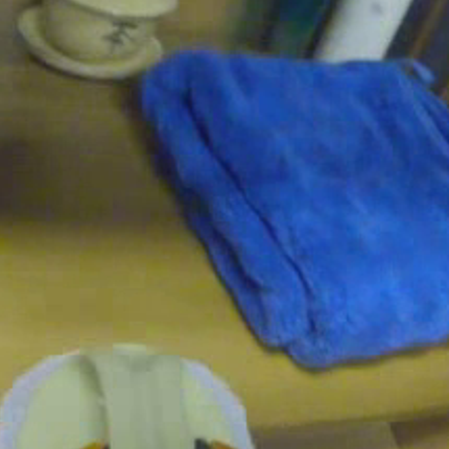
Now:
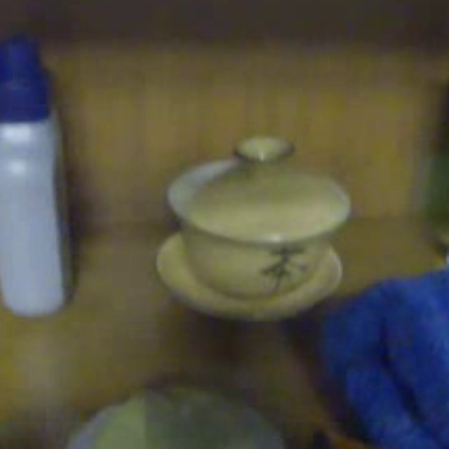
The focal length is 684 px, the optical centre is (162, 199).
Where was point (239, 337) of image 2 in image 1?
[74, 89]
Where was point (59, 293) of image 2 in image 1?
out of view
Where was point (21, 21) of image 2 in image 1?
out of view
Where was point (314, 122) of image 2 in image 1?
out of view
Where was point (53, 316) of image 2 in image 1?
out of view
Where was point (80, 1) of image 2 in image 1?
out of view
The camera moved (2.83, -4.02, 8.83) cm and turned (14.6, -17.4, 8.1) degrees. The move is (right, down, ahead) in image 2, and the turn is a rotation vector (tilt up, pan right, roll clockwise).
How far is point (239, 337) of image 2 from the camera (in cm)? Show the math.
Match in image 1: (74, 89)
Lens distortion: too large to triangulate
Depth ≈ 29.8 cm
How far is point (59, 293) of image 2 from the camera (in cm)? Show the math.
Match in image 1: out of view, so can't triangulate
Depth ≈ 31.6 cm
